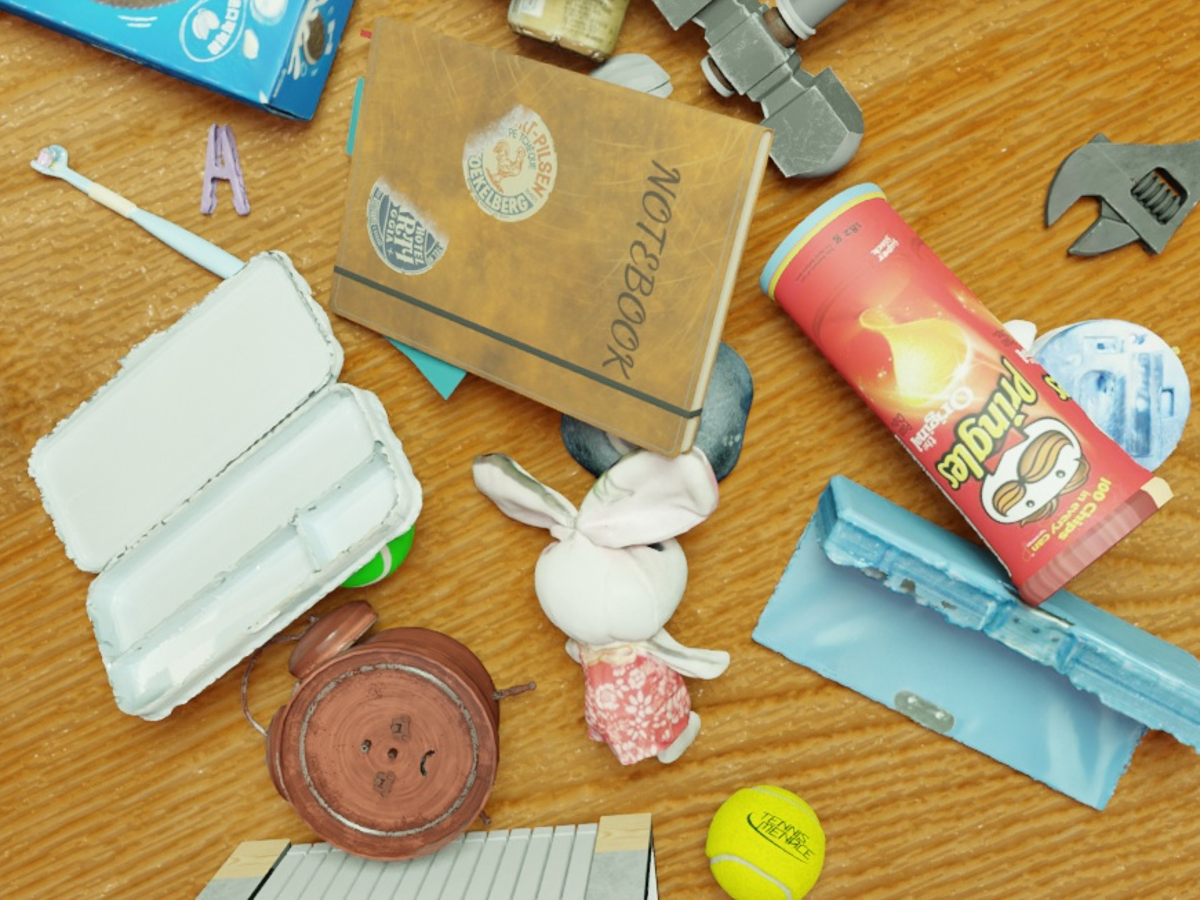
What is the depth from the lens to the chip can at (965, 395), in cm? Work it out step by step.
Edges: (818, 208), (1106, 552)
Physical size across the line of sight ≈ 22.5 cm
Size in the image = √((1106 - 818)² + (552 - 208)²) = 449 px
Focal length ≈ 1270 px
Distance from the camera = focal length · physical size / size in the image = 1270 · 22.5 / 449 = 63.6 cm
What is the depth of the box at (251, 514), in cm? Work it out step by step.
Edges: (88, 618), (379, 402)
Physical size across the line of sight ≈ 19.5 cm
Size in the image = √((379 - 88)² + (618 - 402)²) = 362 px
Distance from the camera = focal length · physical size / size in the image = 1270 · 19.5 / 362 = 68.4 cm
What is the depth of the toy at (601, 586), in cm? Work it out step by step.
Edges: (637, 450), (637, 763)
Physical size across the line of sight ≈ 16.9 cm
Size in the image = 763 - 450 = 313 px
Distance from the camera = focal length · physical size / size in the image = 1270 · 16.9 / 313 = 68.6 cm
